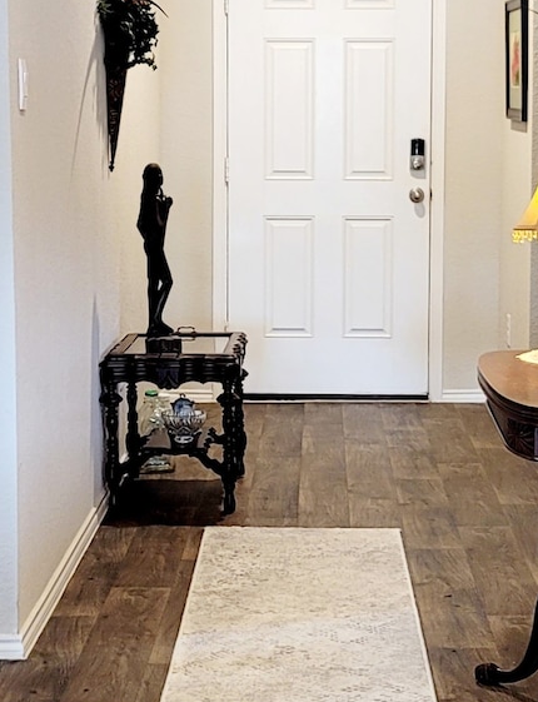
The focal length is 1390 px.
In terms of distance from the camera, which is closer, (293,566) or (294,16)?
(293,566)

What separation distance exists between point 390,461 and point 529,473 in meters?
0.53

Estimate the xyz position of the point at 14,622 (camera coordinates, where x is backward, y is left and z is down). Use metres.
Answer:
(-3.20, 0.58, 0.62)

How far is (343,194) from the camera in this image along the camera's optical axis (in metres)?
6.13

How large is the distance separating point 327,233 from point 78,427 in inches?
95.6

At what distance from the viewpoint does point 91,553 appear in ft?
13.2

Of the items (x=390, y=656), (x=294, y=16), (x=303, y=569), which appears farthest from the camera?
(x=294, y=16)

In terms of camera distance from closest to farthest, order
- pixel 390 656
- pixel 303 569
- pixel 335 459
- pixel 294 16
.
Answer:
1. pixel 390 656
2. pixel 303 569
3. pixel 335 459
4. pixel 294 16

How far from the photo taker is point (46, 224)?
11.4 feet

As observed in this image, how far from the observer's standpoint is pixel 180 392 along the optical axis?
6.28 meters

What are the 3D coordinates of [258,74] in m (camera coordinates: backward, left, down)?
(-6.11, 0.05, -1.22)

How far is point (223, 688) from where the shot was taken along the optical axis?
3.02 metres

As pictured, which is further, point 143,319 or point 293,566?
point 143,319

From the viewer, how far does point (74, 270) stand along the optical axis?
3905 mm

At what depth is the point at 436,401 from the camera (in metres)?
6.22

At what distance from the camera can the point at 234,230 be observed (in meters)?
6.18

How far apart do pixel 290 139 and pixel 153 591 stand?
2923mm

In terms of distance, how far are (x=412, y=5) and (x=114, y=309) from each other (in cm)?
221

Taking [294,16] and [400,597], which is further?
[294,16]

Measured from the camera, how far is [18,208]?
124 inches

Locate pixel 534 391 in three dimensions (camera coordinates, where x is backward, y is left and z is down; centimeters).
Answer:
(-269, -52, 8)

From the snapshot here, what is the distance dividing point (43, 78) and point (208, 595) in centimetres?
139

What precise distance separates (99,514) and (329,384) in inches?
83.6
